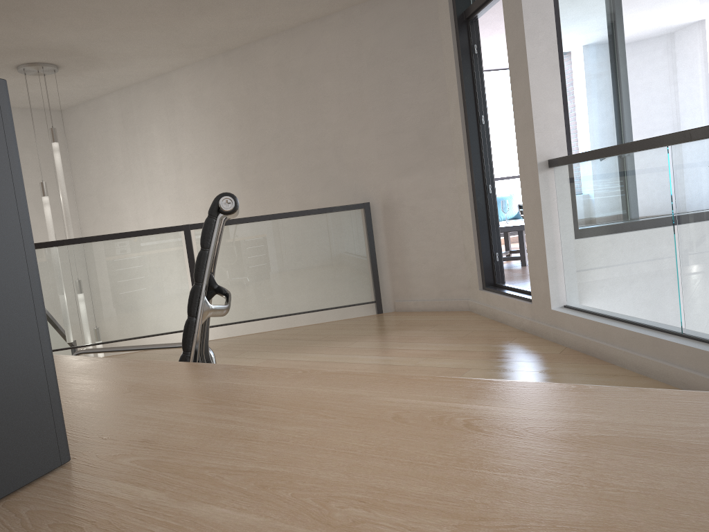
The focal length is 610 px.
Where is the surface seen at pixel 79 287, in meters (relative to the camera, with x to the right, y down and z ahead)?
(-2.26, 0.17, 5.05)

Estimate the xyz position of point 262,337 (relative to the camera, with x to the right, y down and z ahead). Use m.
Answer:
(-0.76, 0.59, 5.07)

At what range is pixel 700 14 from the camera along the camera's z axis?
3981 millimetres

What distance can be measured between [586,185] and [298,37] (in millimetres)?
3405

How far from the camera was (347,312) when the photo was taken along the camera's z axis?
584cm

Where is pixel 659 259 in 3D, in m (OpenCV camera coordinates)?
(1.41, -0.03, 2.84)

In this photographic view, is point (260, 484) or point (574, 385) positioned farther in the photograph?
point (574, 385)

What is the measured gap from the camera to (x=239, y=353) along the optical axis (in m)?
4.55

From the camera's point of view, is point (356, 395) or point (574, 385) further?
point (356, 395)

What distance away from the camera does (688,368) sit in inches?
103

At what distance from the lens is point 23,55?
18.2 ft

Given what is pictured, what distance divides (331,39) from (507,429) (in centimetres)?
548

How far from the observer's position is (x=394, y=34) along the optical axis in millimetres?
5153

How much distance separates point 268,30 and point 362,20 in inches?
37.5

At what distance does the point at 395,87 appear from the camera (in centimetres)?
521

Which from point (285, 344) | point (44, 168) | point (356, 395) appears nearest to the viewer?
point (356, 395)

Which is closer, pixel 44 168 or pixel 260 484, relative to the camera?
pixel 260 484

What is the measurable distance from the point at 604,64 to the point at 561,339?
1767 mm

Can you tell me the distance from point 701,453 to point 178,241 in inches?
200

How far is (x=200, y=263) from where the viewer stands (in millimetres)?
1015

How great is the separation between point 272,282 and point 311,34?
7.55 feet

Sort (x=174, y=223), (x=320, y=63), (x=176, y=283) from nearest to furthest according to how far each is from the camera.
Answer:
(x=176, y=283), (x=320, y=63), (x=174, y=223)

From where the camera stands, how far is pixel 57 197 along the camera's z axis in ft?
25.8
